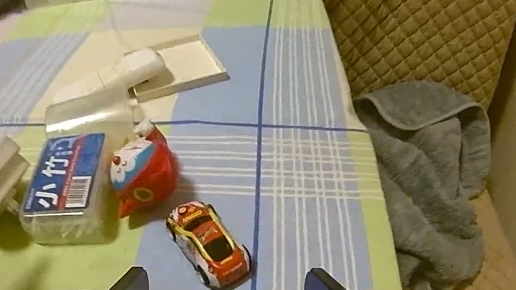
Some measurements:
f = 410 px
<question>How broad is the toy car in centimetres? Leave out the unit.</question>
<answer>3</answer>
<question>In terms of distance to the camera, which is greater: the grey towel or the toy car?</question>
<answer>grey towel</answer>
